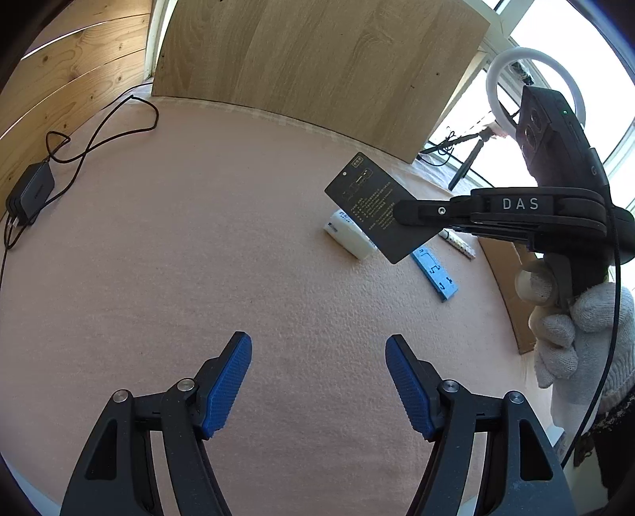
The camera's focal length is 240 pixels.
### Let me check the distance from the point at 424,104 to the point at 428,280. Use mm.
352

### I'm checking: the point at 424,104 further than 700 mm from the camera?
No.

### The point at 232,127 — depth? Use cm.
30.6

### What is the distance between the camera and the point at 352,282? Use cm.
23.5

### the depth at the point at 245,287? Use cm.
19.1

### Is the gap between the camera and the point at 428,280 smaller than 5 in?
No.

